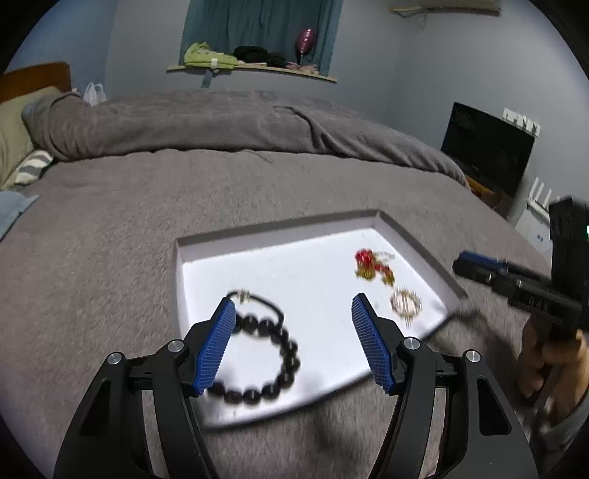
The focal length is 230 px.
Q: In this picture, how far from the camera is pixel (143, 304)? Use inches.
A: 7.4 in or so.
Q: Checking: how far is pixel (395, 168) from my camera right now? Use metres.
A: Somewhere near 0.667 m.
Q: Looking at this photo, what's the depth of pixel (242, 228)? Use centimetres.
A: Somewhere near 25.6 cm.
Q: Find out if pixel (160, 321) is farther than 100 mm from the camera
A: Yes
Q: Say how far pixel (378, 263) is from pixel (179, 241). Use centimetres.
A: Estimated: 24.5 cm.
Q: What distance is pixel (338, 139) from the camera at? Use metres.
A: Its depth is about 0.631 m.
